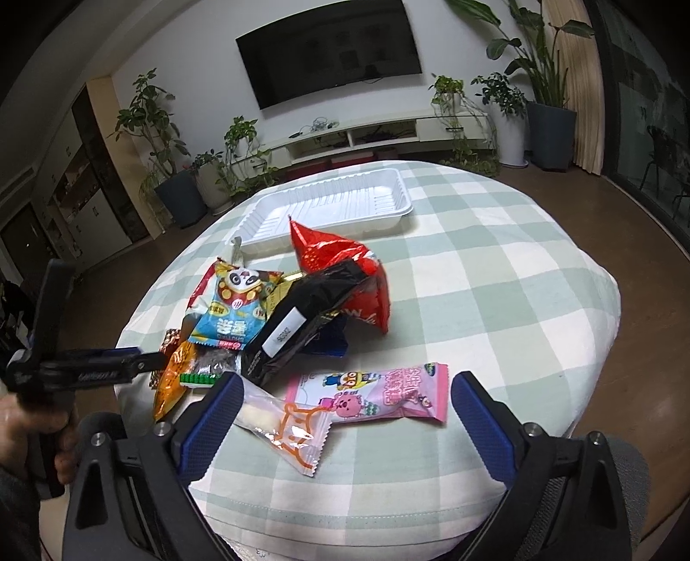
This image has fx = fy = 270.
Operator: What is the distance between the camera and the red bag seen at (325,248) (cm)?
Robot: 20.4 cm.
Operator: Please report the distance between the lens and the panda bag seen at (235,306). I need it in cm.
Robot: 24.2 cm.
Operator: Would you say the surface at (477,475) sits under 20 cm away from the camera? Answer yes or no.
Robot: Yes.
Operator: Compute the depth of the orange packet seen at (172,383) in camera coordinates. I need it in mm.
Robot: 203 mm.
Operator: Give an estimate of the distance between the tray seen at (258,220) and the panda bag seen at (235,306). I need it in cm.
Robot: 26.6 cm.
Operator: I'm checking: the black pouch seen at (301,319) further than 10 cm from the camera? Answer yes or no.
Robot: Yes.
